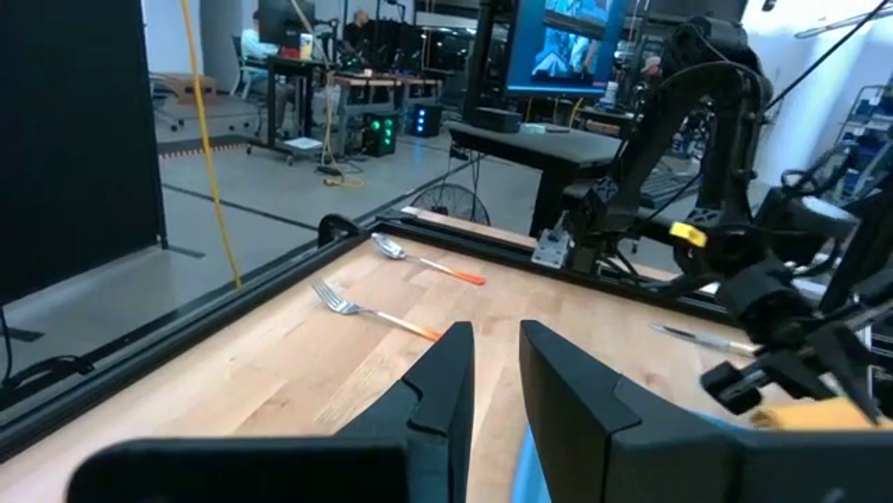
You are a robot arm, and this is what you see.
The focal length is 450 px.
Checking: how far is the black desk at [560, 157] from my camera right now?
1.217 meters

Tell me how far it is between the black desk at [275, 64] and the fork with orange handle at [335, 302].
4.906 meters

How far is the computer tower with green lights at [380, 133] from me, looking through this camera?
5.396 meters

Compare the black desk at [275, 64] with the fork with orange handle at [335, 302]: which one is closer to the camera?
the fork with orange handle

